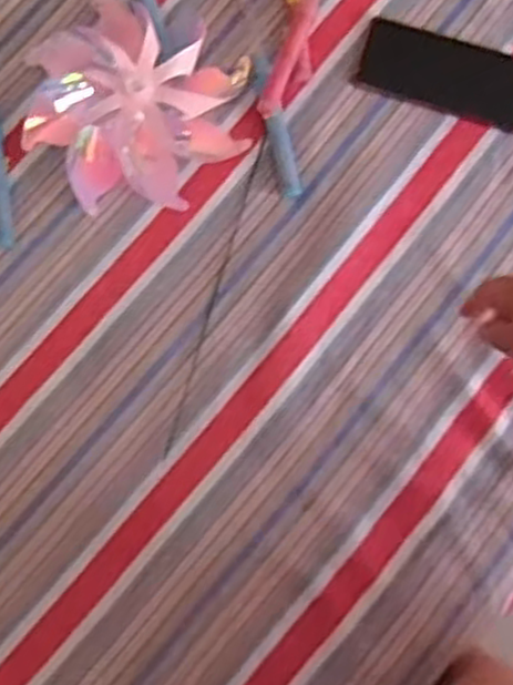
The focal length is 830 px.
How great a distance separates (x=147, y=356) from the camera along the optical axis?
750 millimetres

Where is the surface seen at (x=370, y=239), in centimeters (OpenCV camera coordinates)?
(10.6, -9.7, 77.7)

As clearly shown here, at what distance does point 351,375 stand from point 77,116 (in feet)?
1.157

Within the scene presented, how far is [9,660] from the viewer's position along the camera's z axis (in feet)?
2.385

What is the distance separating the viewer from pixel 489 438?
2.520ft

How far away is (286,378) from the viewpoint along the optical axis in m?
0.760

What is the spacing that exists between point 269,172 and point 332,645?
418 mm

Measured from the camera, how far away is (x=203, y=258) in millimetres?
761

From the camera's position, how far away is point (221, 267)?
762mm

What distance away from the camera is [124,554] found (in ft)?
2.419

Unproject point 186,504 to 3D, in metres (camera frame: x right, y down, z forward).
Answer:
(-0.063, 0.140, 0.741)

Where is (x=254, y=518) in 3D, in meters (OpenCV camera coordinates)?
(-0.004, 0.150, 0.744)

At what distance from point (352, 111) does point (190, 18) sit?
18.4 centimetres

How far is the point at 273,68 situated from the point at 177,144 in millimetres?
116

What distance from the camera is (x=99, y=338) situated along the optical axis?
0.752 m

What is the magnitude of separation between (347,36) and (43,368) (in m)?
0.434

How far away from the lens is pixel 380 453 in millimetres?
756

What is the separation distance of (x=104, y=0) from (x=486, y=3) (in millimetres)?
379
